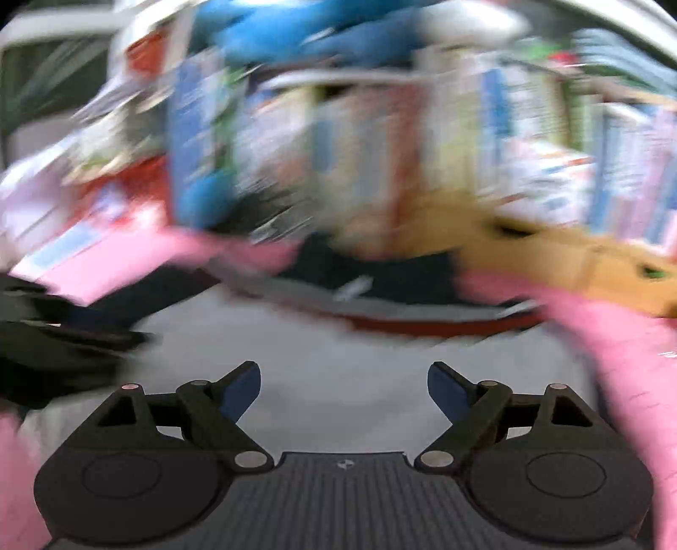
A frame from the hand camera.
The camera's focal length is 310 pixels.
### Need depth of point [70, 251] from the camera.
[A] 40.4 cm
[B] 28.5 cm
[A]

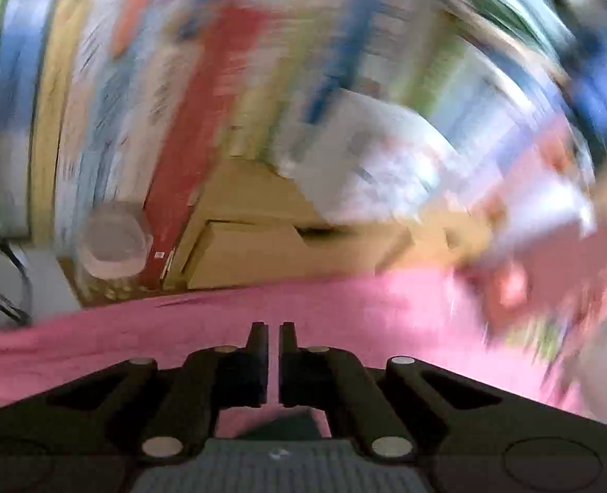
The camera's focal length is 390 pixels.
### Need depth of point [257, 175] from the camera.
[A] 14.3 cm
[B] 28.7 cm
[B]

